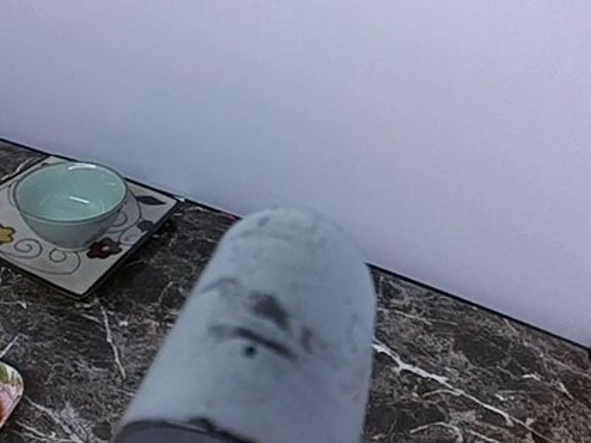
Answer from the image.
[request] What depth would a depth sensor at the camera report for the point at (284,78)?
A: 5.6 cm
B: 25.3 cm
C: 53.9 cm
D: 11.9 cm
[reply] C
[request] Along the viewing direction, how far away is the point at (37,238)?
A: 81.3 cm
B: 46.6 cm
C: 141.8 cm
D: 26.7 cm
[reply] B
[request] In this picture, how far from the camera is the point at (570,59)?
A: 21.0 cm
B: 45.2 cm
[reply] B
[request] Could you check if the point at (192,55) is closer to the camera than 30 cm?
A: Yes
B: No
[reply] B
